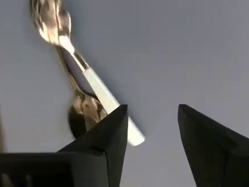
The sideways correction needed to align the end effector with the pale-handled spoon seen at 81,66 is 6.1cm to the left.
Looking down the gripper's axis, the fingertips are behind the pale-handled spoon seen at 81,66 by 5.9cm.
